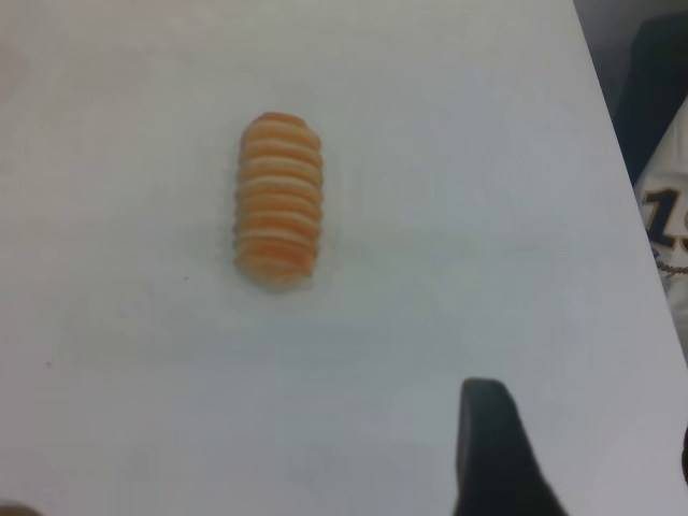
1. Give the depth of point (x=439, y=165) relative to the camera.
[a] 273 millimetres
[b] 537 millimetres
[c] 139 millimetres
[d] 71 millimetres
b
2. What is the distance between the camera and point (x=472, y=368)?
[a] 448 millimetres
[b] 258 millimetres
a
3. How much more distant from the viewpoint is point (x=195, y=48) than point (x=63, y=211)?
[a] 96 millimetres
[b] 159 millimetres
a
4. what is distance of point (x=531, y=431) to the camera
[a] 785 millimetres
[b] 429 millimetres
b
